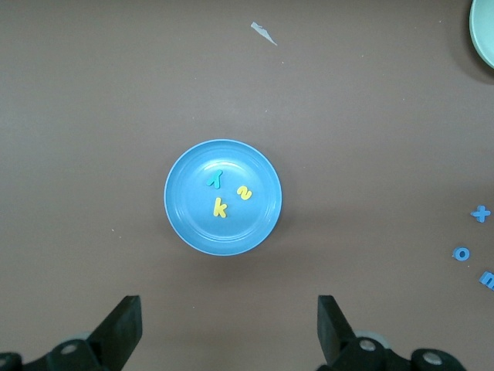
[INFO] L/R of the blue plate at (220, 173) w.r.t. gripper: left
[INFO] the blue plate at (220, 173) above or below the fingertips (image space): above
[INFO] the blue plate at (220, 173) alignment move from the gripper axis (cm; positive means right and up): [-4, 6]
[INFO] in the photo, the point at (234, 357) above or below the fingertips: below
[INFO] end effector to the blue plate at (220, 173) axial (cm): 36
